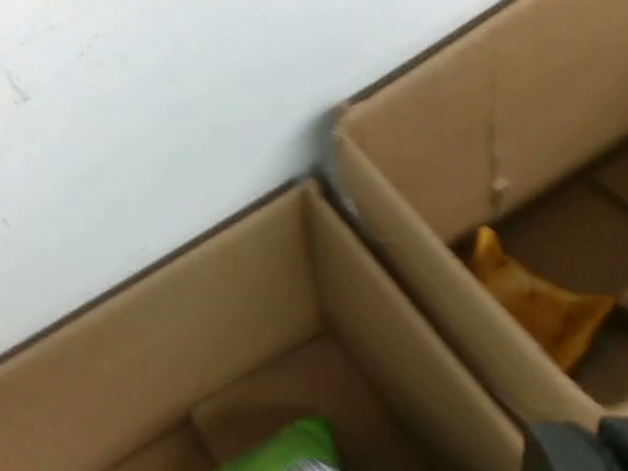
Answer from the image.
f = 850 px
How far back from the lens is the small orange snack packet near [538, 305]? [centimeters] 47.5
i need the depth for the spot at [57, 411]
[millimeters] 426
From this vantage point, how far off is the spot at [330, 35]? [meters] 0.367
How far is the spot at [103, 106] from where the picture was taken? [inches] 12.7
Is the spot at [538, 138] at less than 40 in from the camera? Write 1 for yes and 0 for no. 1
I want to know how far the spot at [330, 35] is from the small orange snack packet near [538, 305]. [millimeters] 201
